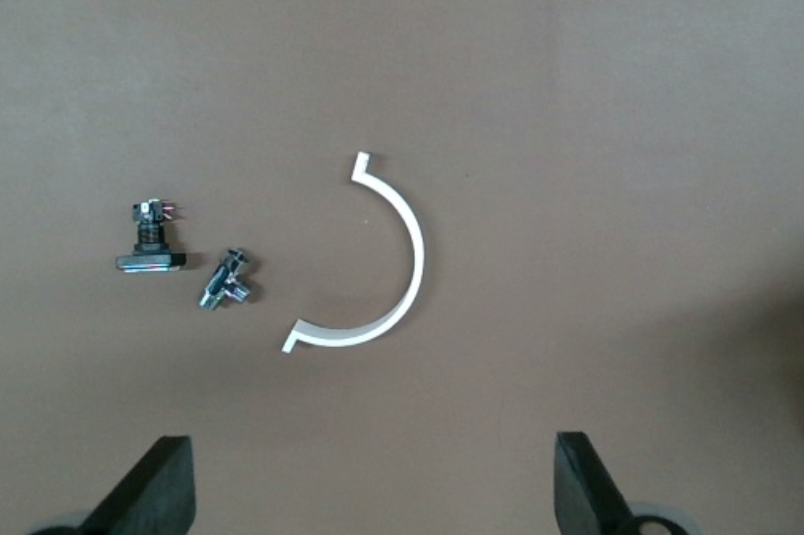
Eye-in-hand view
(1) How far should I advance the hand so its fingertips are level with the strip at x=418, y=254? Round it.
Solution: About 39 centimeters along the axis.
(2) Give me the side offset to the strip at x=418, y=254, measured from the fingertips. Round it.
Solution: Looks like 1 centimeter to the right.
